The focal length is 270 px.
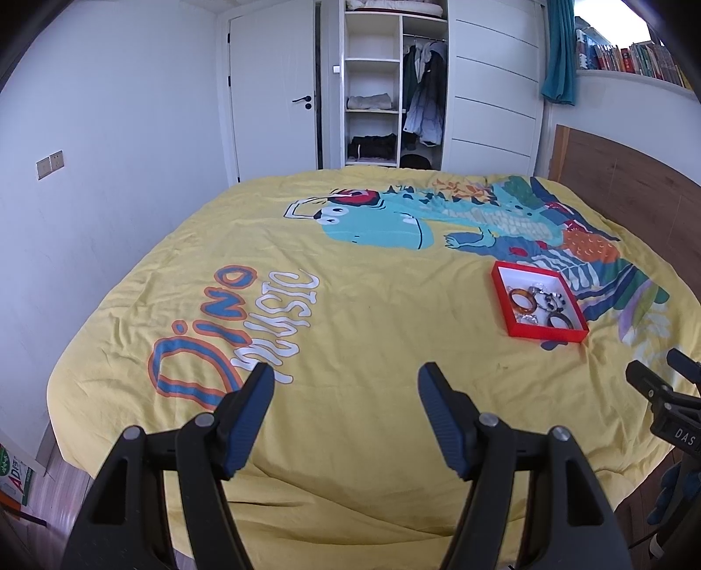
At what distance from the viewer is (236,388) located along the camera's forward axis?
13.73 inches

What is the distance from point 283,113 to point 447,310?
2.07 meters

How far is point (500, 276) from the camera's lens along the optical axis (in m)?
0.52

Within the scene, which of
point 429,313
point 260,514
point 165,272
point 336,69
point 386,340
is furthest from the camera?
point 336,69

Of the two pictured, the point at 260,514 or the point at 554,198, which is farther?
the point at 554,198

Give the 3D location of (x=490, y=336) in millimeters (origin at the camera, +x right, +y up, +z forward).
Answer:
(259, -73, 437)

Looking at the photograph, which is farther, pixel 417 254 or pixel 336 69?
pixel 336 69

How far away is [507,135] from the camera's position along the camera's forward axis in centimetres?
132.6

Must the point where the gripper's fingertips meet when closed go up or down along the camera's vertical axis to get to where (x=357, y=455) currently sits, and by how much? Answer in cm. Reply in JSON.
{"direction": "down", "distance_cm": 15.8}

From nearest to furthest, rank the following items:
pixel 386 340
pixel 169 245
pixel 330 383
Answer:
pixel 330 383
pixel 386 340
pixel 169 245

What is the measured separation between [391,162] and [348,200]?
3.147ft

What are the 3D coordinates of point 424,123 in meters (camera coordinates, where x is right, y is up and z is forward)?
(0.491, 1.094, 1.408)

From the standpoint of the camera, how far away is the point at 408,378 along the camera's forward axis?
1.240 ft

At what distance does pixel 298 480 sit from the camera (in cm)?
25.9

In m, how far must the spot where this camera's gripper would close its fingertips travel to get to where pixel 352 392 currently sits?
0.25

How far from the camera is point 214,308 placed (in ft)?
1.60

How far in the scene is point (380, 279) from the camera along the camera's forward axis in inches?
22.24

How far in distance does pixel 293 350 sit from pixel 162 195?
173.3 cm

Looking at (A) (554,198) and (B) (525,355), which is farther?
(A) (554,198)

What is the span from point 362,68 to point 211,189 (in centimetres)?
158.7

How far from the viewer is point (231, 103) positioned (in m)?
1.76

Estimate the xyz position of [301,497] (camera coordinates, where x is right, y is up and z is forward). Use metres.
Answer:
(-0.050, -0.219, 0.229)

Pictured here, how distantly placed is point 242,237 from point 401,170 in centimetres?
92.7

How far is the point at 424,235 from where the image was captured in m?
0.72

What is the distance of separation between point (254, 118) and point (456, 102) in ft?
5.26

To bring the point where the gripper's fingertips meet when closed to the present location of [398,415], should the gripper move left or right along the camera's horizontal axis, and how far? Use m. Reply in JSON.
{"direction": "right", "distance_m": 0.069}

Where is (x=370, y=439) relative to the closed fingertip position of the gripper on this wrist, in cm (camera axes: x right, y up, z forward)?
(2.9, -14.4, 17.1)
